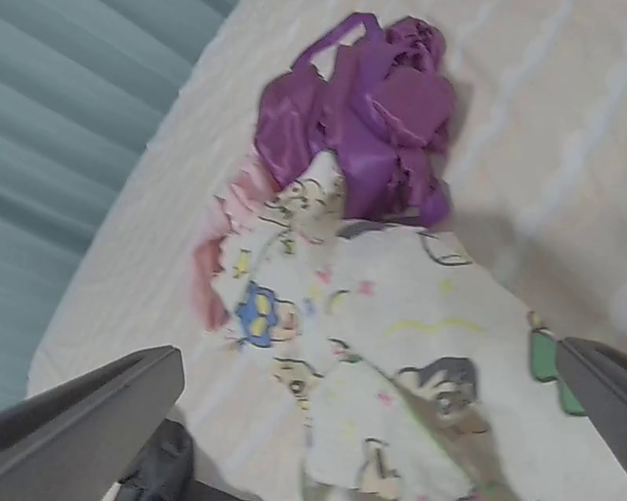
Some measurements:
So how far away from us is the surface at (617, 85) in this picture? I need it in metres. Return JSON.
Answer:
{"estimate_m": 0.201}
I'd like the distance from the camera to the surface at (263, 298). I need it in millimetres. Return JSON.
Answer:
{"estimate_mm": 277}
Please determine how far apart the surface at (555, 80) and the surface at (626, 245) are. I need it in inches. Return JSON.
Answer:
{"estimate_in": 5.1}
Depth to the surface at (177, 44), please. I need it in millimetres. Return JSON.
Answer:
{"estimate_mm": 1328}
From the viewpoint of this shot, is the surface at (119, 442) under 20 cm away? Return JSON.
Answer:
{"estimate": true}
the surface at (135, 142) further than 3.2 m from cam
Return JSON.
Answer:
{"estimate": false}
